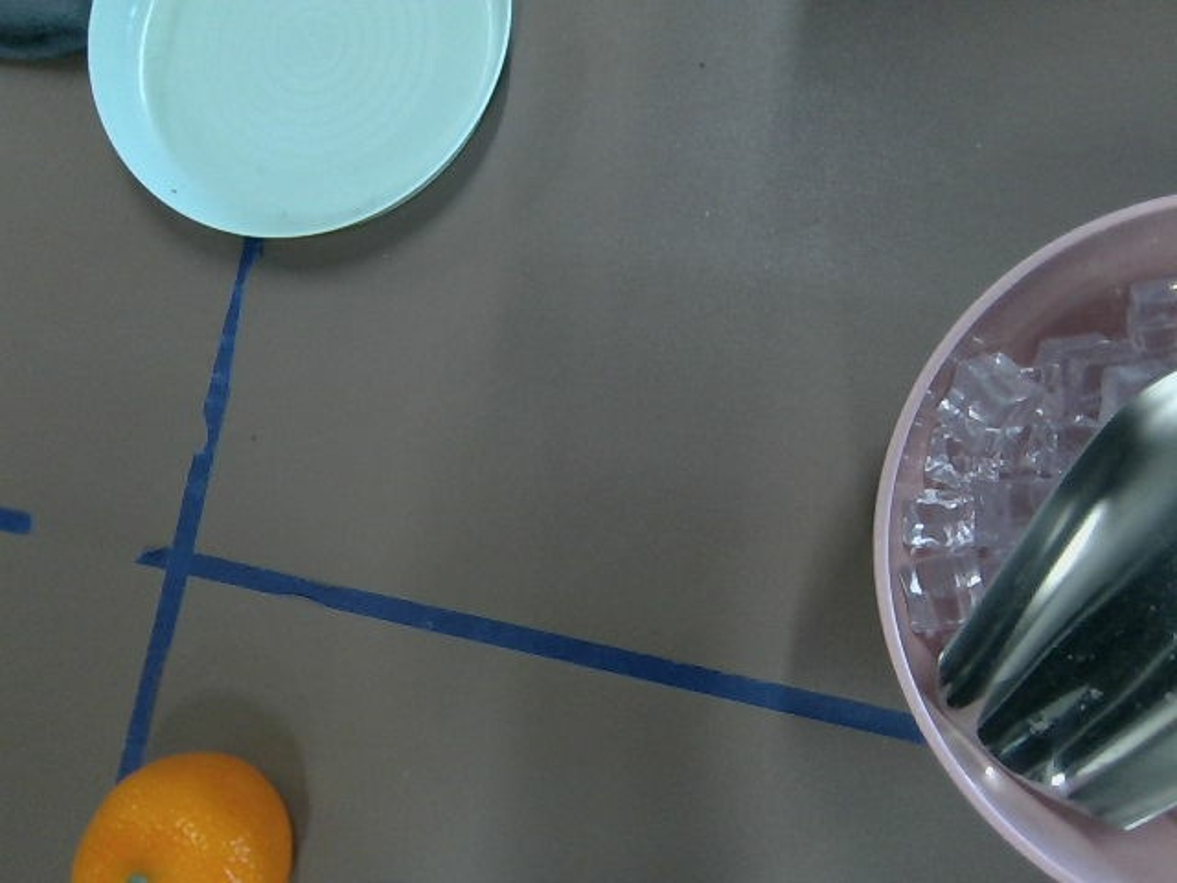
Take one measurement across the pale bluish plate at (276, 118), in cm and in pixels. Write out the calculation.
Actual size ≈ 16.6 cm
Opposite edges: (102, 118), (479, 118)
Size in the image = 479 - 102 = 377 px
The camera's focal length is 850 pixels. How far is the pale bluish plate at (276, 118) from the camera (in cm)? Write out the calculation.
Depth = focal length * actual size / size in the image = 850 * 16.6 / 377 = 37.4 cm
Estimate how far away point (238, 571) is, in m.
0.356
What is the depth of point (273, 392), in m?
0.361
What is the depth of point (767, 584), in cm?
32.7
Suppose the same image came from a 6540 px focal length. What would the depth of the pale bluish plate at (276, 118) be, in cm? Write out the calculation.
Depth = focal length * actual size / size in the image = 6540 * 16.6 / 377 = 288.0 cm
